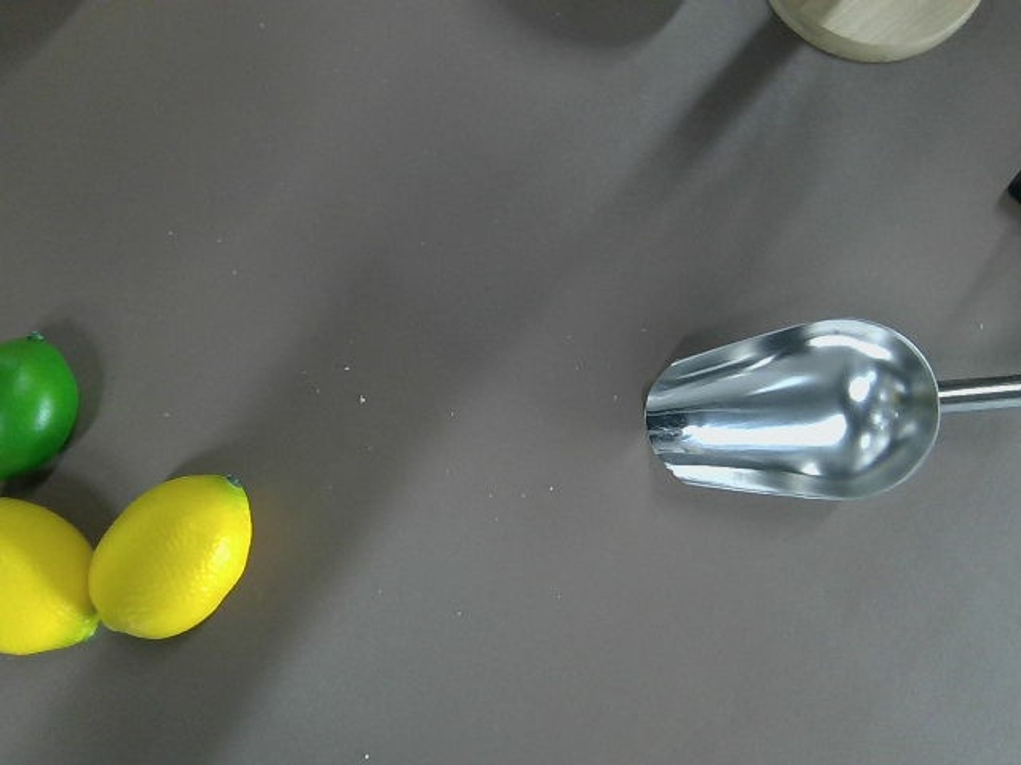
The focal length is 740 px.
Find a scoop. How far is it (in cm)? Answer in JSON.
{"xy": [820, 410], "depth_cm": 40.4}
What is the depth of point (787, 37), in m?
0.43
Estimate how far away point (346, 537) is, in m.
0.41
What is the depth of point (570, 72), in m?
0.42
